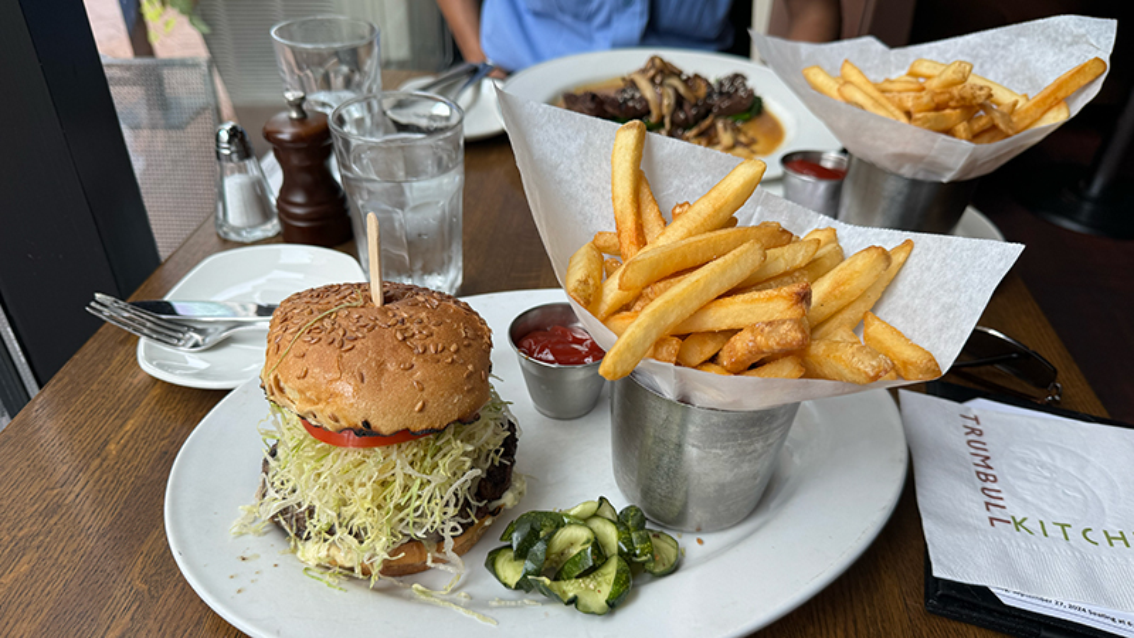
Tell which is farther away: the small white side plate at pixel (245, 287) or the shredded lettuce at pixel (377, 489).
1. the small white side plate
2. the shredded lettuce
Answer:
1
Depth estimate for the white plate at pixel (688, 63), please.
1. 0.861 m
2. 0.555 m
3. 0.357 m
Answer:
1
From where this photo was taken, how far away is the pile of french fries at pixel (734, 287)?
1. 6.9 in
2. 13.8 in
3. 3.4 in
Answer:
2
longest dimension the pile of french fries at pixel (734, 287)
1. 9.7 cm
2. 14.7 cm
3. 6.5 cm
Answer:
2
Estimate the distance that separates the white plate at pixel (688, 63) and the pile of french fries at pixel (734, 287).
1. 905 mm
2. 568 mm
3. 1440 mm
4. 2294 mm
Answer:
2
